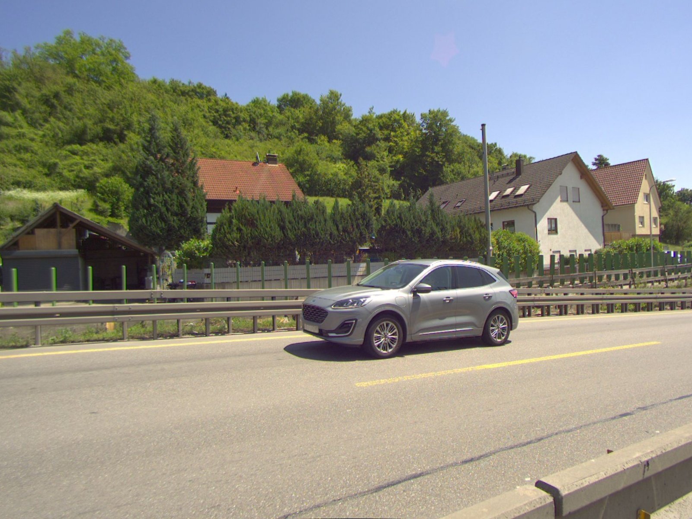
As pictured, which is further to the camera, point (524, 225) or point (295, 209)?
point (524, 225)

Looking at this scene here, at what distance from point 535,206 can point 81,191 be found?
42.0m

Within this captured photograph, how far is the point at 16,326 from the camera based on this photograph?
875 centimetres

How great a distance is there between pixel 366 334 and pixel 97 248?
23.9m

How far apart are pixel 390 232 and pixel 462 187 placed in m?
25.1

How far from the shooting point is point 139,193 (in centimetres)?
2111

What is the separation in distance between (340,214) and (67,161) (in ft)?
118

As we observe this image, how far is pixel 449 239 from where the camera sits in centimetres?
2419

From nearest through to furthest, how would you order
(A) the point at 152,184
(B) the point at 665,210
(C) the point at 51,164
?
(A) the point at 152,184 → (C) the point at 51,164 → (B) the point at 665,210

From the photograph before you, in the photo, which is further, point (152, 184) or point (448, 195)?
point (448, 195)

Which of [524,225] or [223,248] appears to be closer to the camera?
[223,248]

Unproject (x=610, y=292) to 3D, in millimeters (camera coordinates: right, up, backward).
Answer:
(10197, -1218, -16211)

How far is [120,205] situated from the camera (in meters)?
40.1

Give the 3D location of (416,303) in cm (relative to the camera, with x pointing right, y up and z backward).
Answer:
(121, -72, -726)

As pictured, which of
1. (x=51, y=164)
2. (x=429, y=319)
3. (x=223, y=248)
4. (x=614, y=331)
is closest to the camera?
(x=429, y=319)

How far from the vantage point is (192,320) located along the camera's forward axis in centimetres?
1026

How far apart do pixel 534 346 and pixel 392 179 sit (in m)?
58.9

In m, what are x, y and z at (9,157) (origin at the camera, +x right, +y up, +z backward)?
(-32.39, 9.42, -41.85)

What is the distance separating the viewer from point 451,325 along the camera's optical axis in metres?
7.76

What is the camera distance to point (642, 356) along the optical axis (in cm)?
723

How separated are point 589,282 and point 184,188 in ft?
63.8

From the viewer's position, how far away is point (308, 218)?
1981 cm

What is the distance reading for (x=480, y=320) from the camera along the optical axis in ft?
26.6
